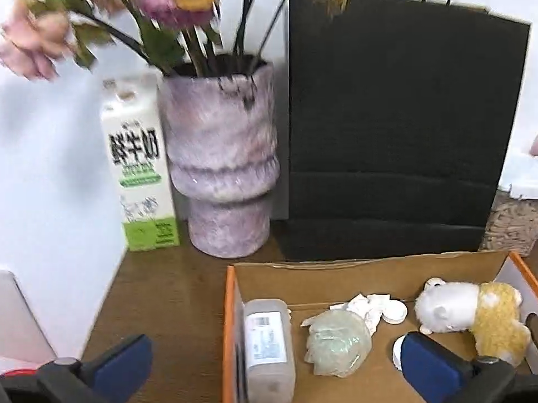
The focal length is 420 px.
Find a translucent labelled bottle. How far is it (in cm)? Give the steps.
Position in the image: (268, 352)
Endpoints: (244, 354), (292, 352)
Span in pixels = sqrt((292 - 244)**2 + (354 - 352)**2) = 48 px
Real span ~ 4.1 cm
Distance from the camera = focal length * real span / span in pixels = 420 * 4.1 / 48 = 35.9 cm
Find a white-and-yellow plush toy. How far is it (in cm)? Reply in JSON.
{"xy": [476, 308], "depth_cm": 39.6}
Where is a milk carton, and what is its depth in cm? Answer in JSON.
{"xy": [139, 164], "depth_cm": 47.5}
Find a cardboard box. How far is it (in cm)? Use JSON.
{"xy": [229, 352], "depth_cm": 32.7}
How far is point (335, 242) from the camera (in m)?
0.512
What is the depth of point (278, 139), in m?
0.490
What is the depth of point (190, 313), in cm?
45.8
